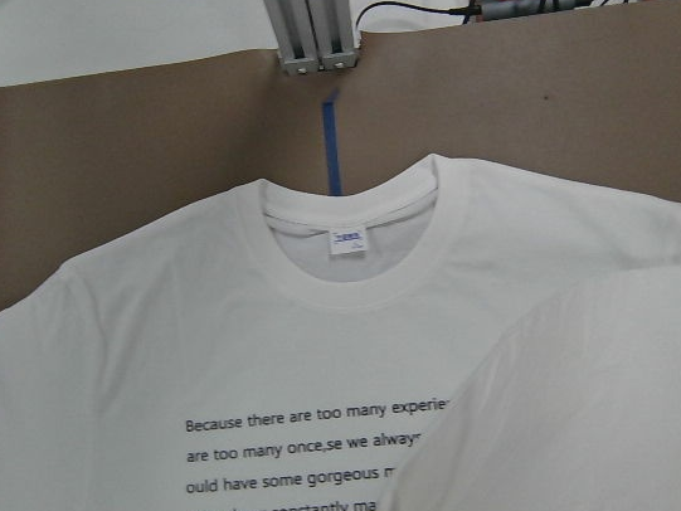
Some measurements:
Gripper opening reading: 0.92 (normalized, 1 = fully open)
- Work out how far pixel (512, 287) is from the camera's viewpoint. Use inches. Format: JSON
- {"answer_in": 18}
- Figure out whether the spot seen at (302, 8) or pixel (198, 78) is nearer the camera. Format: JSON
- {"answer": "spot seen at (302, 8)"}
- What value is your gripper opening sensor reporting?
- 0.92 (normalized)
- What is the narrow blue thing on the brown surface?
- A strip of blue tape
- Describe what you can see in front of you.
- A white T-shirt with dark printed text lies on a flat surface, with part of the white fabric raised or folded over on the right. Behind its collar is a brown surface with a strip of blue tape, and grey metal gripper-like parts and a dark cable are visible at the top.
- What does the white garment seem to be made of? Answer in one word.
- Cotton
